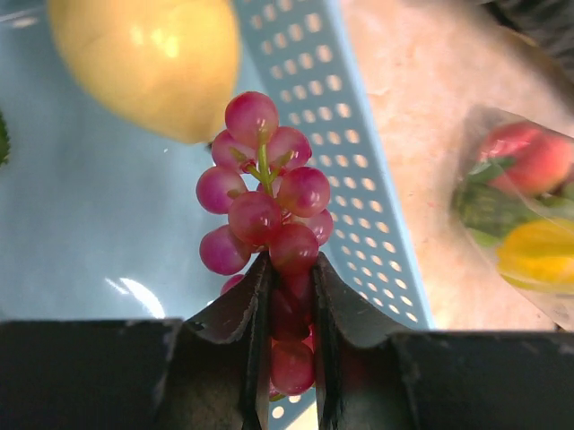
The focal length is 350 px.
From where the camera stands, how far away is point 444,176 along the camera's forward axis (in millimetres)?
339

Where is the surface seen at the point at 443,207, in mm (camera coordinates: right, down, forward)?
(151, -8, 346)

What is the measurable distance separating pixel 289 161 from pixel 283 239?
0.028m

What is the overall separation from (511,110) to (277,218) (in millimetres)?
376

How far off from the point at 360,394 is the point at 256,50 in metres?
0.207

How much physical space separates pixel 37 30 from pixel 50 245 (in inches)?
4.22

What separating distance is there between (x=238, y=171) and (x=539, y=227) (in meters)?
0.263

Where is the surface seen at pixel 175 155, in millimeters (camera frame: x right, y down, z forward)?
(-70, -36, 209)

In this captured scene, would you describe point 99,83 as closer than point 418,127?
Yes

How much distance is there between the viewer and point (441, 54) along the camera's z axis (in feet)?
1.019

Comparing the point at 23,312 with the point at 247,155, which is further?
the point at 23,312

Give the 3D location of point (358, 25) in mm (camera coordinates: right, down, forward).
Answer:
(50, -143, 262)

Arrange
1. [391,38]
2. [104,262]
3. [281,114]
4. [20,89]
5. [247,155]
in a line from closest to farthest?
[247,155] → [20,89] → [104,262] → [281,114] → [391,38]

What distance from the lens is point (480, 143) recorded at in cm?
35.3

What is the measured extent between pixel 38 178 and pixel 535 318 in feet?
1.926

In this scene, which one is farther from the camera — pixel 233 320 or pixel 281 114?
pixel 281 114

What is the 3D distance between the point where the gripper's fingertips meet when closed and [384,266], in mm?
104

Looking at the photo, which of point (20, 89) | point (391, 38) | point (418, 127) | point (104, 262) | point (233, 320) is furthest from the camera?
point (418, 127)

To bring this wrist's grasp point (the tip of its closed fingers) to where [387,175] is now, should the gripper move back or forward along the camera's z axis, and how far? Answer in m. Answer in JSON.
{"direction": "forward", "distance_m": 0.039}

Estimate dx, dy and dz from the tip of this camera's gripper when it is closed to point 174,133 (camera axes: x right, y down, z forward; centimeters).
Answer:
(-5.8, -5.9, 2.0)

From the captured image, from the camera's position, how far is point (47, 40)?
17.0 cm

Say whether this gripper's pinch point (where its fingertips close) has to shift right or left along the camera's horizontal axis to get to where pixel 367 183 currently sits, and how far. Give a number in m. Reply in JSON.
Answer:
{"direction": "right", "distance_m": 0.042}

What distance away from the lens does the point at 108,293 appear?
0.203 m

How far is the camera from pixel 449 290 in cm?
37.4

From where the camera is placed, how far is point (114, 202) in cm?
19.7

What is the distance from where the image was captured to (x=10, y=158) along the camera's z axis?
171 mm

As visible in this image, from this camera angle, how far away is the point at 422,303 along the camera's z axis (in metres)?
0.222
